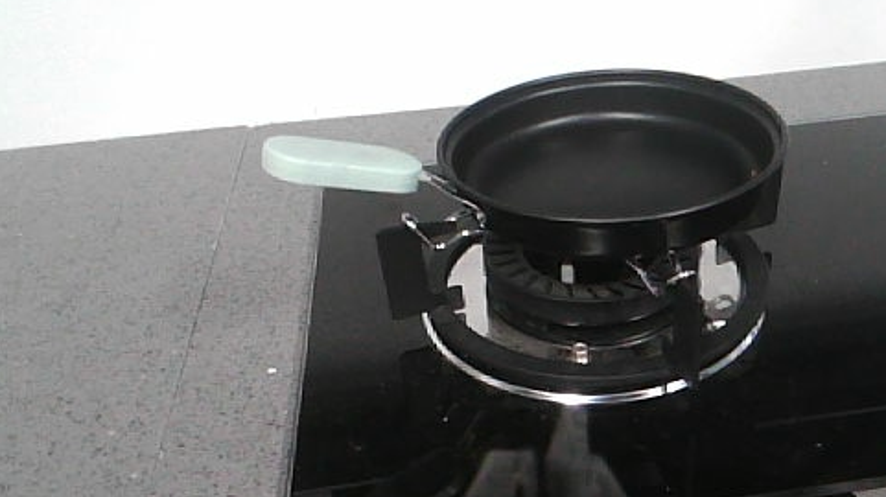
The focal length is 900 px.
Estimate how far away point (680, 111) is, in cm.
48.5
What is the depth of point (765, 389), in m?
0.414
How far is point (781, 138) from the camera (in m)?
0.415
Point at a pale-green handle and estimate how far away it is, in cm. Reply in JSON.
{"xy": [291, 159], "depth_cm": 36.0}
